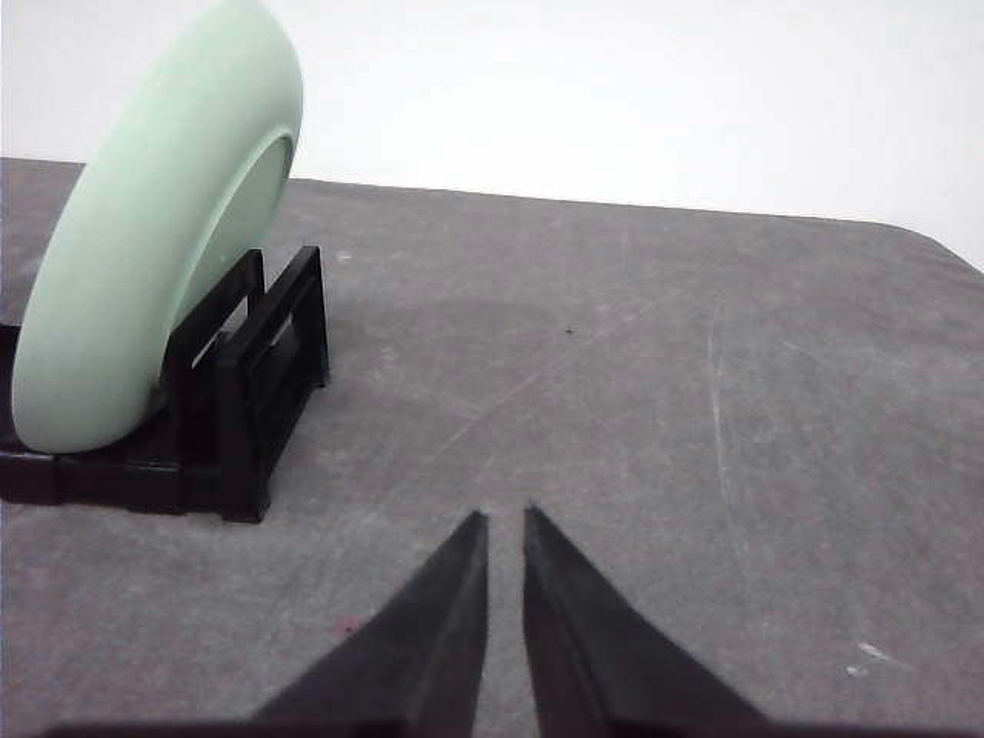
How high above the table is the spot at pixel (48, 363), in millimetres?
94

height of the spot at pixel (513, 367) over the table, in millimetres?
0

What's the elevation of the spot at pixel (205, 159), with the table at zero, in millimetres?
148

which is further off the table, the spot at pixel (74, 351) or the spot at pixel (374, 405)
spot at pixel (74, 351)

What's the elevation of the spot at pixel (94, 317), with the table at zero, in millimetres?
108

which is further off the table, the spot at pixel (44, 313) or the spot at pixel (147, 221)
spot at pixel (147, 221)

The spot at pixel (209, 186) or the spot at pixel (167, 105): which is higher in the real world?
spot at pixel (167, 105)

